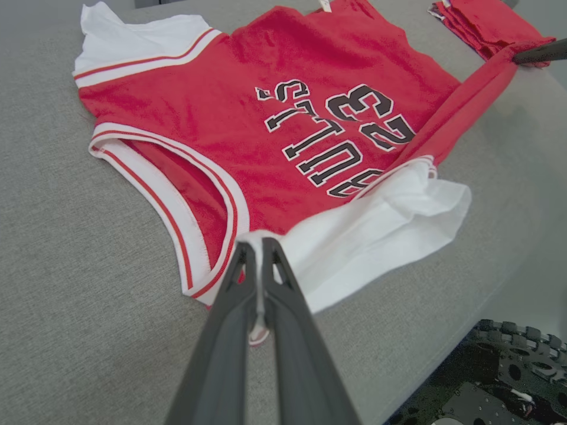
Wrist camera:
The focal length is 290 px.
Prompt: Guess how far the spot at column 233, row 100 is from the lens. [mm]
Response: Around 272 mm.

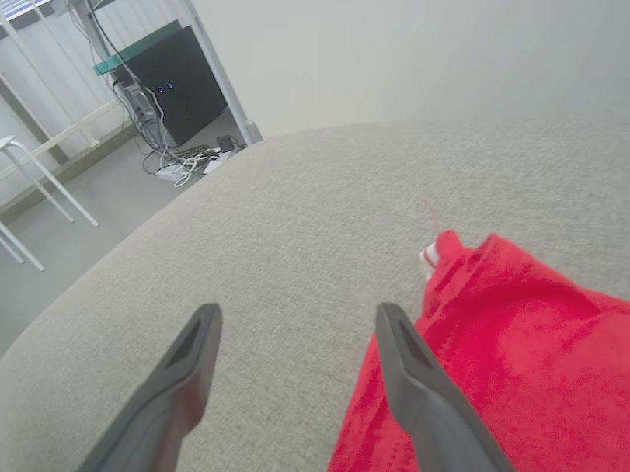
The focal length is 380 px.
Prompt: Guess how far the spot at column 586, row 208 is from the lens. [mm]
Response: Around 209 mm.

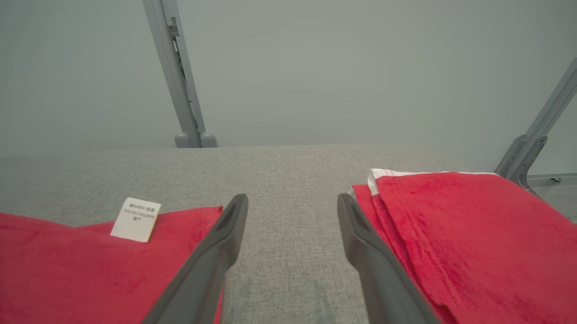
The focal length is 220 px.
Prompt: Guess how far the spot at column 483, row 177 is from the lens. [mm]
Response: Around 194 mm.

